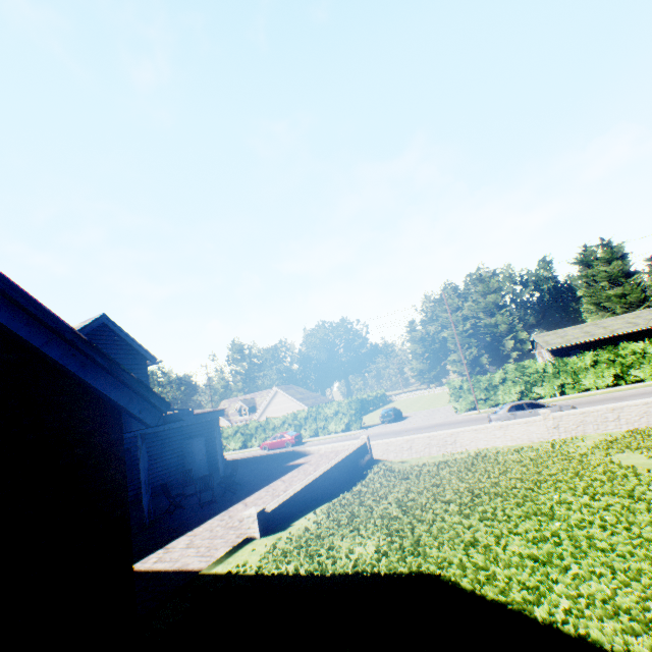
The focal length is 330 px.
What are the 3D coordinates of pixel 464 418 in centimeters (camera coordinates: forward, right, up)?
(2948, 1248, -834)

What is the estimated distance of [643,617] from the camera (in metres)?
3.51

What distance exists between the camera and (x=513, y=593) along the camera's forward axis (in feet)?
14.3

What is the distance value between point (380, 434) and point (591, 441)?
18.1 m

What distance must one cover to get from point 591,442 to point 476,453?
4.73 metres

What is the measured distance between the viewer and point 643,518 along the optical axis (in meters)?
5.51

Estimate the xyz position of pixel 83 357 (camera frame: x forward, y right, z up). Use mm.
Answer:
(3477, -2591, -331)

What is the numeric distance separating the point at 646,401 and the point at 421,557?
1618cm

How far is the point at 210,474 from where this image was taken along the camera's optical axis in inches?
488

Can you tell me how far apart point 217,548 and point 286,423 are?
33210mm

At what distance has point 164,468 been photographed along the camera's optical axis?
57.6 feet

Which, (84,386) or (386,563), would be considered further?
(386,563)

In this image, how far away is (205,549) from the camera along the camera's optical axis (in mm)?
8039

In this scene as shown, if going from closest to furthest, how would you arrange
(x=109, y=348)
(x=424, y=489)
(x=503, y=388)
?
(x=424, y=489) → (x=109, y=348) → (x=503, y=388)

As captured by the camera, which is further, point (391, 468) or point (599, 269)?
point (599, 269)

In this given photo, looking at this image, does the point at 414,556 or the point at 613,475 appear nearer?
the point at 414,556

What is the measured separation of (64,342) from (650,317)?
56.1 meters

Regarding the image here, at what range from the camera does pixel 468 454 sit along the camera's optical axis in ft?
53.7

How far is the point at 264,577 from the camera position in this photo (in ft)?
20.5

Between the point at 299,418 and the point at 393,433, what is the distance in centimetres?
1416

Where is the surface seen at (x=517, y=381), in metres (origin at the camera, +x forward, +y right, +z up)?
(31.23, 18.30, -5.32)

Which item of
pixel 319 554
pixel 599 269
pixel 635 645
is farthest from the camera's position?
pixel 599 269

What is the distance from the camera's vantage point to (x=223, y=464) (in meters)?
15.1
